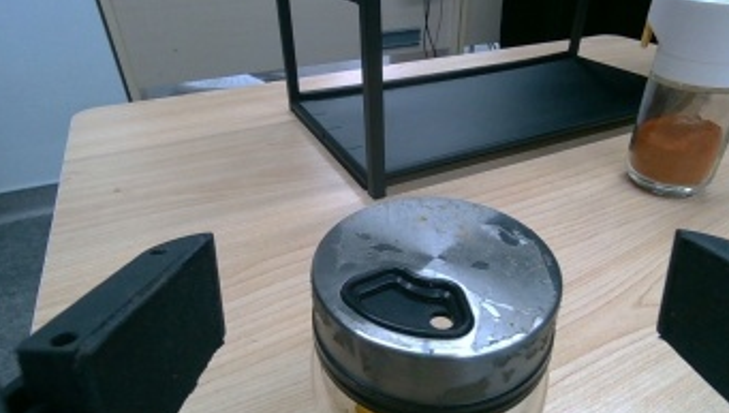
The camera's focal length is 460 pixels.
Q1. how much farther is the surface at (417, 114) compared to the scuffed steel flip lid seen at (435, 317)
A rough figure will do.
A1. 363 millimetres

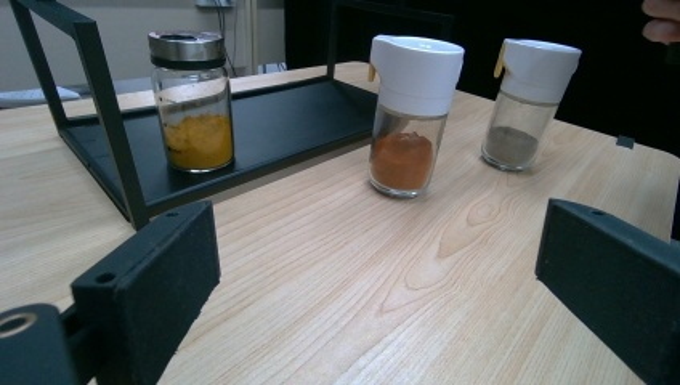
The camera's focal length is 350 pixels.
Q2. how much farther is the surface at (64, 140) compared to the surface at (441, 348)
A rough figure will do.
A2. 167 millimetres

